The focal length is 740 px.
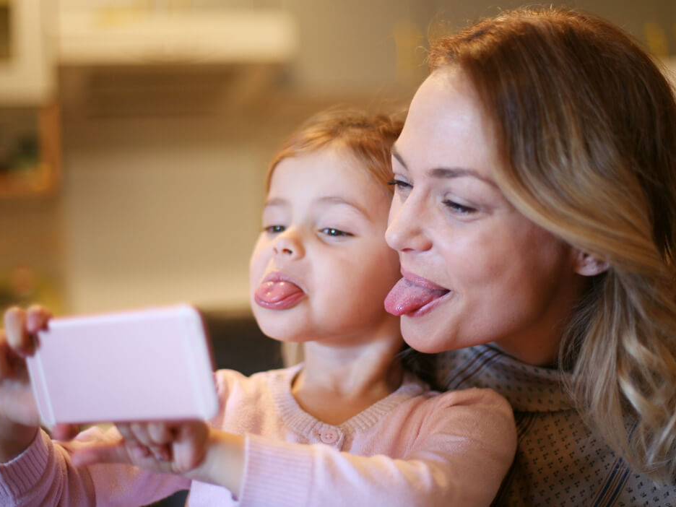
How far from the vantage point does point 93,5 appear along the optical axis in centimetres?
270

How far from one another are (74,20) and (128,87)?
0.43 m

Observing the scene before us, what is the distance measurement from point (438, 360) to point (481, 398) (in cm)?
17

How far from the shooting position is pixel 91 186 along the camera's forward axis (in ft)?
9.89

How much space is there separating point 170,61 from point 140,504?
1895 mm

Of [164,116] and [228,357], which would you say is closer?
[228,357]

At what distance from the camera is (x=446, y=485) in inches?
24.8

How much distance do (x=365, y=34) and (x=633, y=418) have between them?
2.42 meters

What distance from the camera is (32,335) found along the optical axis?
1.88 ft

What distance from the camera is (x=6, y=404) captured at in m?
0.63

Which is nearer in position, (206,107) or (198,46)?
(198,46)

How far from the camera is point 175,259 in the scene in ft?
10.2

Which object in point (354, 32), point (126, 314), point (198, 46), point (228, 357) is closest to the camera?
point (126, 314)

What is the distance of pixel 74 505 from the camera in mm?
760

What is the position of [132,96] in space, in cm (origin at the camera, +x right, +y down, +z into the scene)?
(-82, -62, 294)

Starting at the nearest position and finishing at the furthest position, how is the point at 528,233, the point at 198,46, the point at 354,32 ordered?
the point at 528,233
the point at 198,46
the point at 354,32

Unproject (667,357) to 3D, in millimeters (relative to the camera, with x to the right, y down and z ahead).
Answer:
(339, 107, 763)

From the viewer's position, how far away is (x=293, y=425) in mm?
823

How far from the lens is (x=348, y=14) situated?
9.71 feet

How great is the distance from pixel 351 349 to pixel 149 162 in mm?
2382

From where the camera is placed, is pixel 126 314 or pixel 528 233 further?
pixel 528 233

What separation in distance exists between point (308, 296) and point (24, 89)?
6.91 feet

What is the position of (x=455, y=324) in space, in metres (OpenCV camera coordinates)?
(0.12, 0.07, 0.74)
